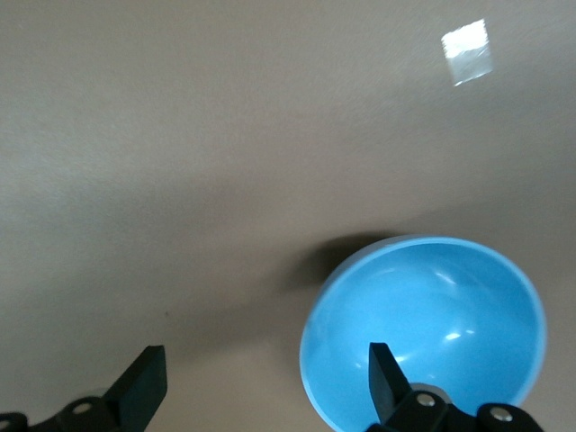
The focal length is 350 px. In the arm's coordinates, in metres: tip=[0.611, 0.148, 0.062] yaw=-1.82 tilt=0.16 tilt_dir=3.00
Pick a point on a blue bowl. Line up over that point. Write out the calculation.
Blue bowl: pixel (456, 312)
Spot straight below the gripper: (273, 285)
Offset right in the image ≈ 0.121 m
Offset up in the image ≈ -0.017 m
Image right, in the arm's axes = (cos(yaw), sin(yaw)) = (cos(-1.82), sin(-1.82)) = (-0.247, -0.969)
Image up, in the arm's axes = (-sin(yaw), cos(yaw)) = (0.969, -0.247)
Move = offset right × image right + offset up × image up = 0.121 × (-0.247, -0.969) + (-0.017) × (0.969, -0.247) = (-0.046, -0.113) m
Goal = tip + move = (0.611, 0.148) + (-0.046, -0.113) = (0.565, 0.035) m
Distance to move = √((-0.046)² + (-0.113)²) = 0.122 m
Lined up before moving (within 0.02 m)? 0.122 ≥ 0.02, so no
